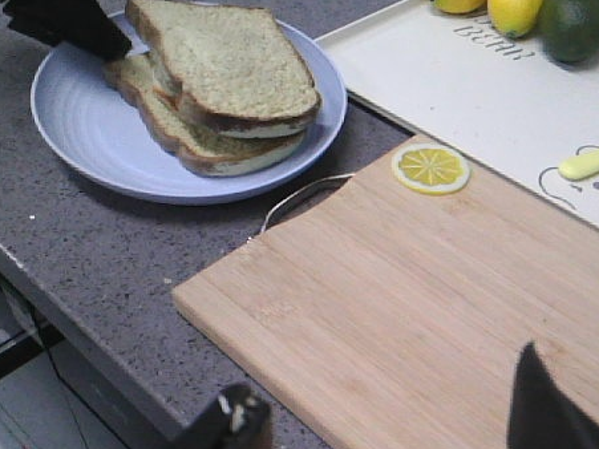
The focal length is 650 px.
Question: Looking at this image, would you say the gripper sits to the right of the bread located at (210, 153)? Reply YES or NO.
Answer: YES.

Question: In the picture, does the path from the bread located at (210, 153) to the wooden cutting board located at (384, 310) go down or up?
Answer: Down.

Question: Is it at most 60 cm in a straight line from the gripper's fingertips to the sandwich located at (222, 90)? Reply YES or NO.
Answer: YES.

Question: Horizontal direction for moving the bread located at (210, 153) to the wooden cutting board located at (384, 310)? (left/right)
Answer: Right.

